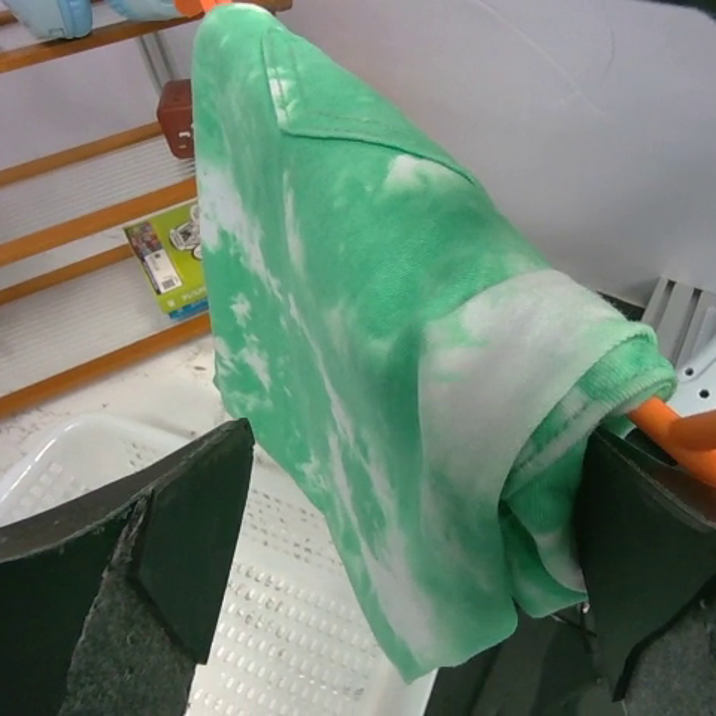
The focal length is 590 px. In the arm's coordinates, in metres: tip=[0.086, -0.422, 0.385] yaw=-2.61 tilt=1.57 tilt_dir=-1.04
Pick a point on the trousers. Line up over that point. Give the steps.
Trousers: pixel (360, 299)
Spot straight below the gripper: (404, 433)
Offset right in the image ≈ -0.011 m
Offset up in the image ≈ 0.025 m
Image right, in the arm's axes = (cos(yaw), sin(yaw)) = (cos(-2.61), sin(-2.61)) = (-0.862, -0.507)
Image up, in the arm's axes = (-sin(yaw), cos(yaw)) = (0.507, -0.862)
Move = offset right × image right + offset up × image up = -0.011 × (-0.862, -0.507) + 0.025 × (0.507, -0.862) = (0.022, -0.016) m
Target = tip + move = (0.086, -0.422) + (0.022, -0.016) = (0.108, -0.438) m
Distance to move = √(0.022² + (-0.016)²) = 0.027 m
Lined up already (within 0.02 m)? 0.027 ≥ 0.02, so no
